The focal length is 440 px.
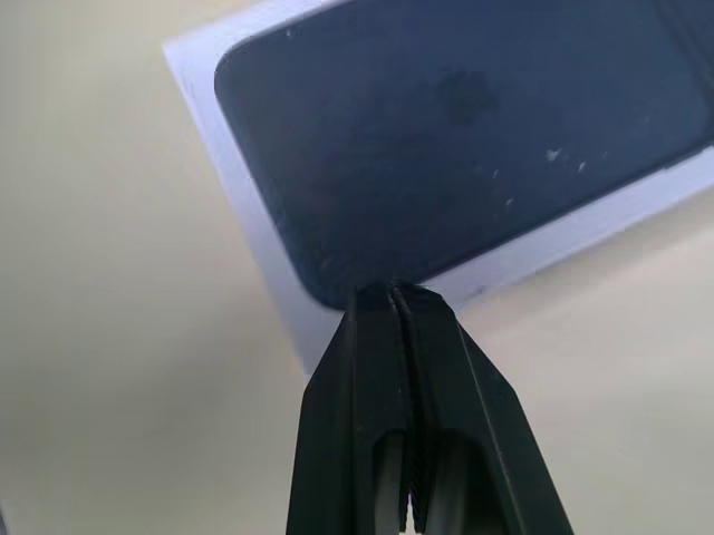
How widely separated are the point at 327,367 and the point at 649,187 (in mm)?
94

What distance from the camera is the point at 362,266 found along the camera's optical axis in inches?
3.97

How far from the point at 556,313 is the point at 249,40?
0.11 metres

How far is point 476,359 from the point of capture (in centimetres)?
7.0

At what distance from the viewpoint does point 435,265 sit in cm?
10.1

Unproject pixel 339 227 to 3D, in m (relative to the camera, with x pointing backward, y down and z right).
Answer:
(-0.102, -0.009, -0.003)

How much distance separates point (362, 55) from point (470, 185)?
1.67 inches

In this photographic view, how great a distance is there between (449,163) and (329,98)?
3.3 centimetres

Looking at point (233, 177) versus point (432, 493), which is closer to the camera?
point (432, 493)

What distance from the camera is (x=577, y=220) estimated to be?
10.6cm

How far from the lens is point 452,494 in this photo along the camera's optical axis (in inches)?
2.37

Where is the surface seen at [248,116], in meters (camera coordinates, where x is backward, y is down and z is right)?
(-0.109, -0.037, -0.026)

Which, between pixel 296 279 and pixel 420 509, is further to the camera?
pixel 296 279

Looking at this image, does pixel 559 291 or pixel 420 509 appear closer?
pixel 420 509

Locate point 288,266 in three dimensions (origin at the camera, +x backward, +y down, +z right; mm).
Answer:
(-103, 0, -15)

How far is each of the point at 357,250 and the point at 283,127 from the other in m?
0.04

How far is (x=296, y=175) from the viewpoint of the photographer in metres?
0.10

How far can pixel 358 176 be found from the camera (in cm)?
10.4

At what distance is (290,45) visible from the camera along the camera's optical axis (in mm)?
111

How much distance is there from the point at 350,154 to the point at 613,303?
0.277 ft

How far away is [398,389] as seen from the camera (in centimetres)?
6.2
